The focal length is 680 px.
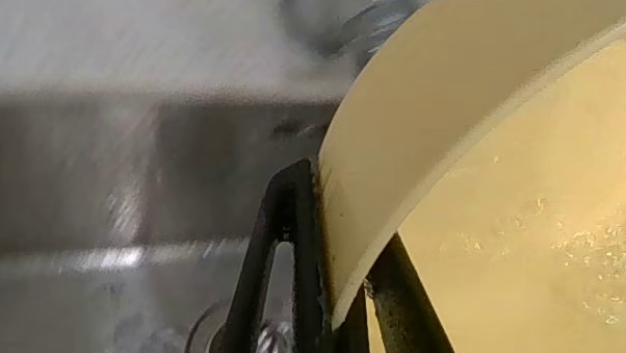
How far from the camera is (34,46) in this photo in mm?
361

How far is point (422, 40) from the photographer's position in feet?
0.370

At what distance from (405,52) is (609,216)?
86 mm

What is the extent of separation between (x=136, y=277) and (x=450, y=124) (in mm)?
476

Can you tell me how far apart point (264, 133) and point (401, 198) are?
34.6 centimetres

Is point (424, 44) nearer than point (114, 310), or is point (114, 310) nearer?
point (424, 44)

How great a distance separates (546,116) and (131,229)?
380mm

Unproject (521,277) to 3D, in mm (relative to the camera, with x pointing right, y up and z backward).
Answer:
(52, -25, -174)

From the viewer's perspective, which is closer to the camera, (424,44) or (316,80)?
(424,44)

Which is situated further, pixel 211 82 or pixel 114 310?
pixel 114 310

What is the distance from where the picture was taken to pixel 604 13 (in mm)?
87

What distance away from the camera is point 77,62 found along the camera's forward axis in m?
0.367

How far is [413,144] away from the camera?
0.093m

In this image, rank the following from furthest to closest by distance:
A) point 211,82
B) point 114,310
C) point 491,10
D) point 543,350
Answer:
1. point 114,310
2. point 211,82
3. point 543,350
4. point 491,10

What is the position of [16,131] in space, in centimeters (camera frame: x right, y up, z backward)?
(-16.2, 2.5, -36.3)

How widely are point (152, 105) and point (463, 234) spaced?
0.816 feet

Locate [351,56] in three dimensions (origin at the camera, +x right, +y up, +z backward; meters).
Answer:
(0.025, 0.078, -0.459)

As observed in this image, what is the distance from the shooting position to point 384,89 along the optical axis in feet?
0.368

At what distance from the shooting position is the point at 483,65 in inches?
3.68

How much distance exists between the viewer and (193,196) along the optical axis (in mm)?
464

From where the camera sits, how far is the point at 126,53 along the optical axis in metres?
0.385

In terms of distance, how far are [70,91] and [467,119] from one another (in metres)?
0.310

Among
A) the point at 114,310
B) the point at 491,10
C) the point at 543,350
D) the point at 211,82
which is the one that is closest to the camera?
the point at 491,10
